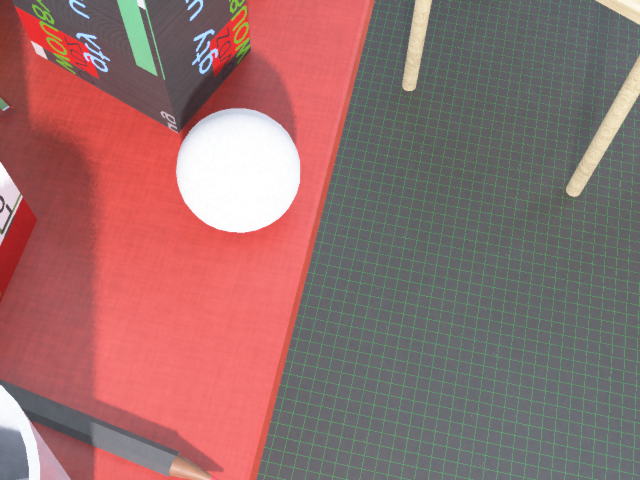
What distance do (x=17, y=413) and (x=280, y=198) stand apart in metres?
0.155

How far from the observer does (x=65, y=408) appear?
0.333 m

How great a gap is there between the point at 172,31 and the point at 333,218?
3.577 ft

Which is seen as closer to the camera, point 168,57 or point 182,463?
point 182,463

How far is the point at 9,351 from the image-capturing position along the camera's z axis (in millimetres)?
352

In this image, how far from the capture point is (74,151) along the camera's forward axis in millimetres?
401

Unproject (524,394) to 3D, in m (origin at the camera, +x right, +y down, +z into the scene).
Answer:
(0.334, 0.253, 1.291)

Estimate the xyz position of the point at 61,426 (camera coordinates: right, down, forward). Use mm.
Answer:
(-108, 78, 329)

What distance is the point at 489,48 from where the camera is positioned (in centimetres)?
162.2

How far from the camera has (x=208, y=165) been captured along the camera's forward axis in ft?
1.105

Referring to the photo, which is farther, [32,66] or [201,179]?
[32,66]

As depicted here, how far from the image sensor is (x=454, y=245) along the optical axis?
4.641ft

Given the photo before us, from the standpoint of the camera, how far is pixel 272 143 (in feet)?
1.124

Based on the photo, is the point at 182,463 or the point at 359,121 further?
the point at 359,121

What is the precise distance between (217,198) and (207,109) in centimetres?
9.1

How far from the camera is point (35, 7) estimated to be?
1.261ft

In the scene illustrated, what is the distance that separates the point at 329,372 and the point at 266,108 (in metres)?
0.938
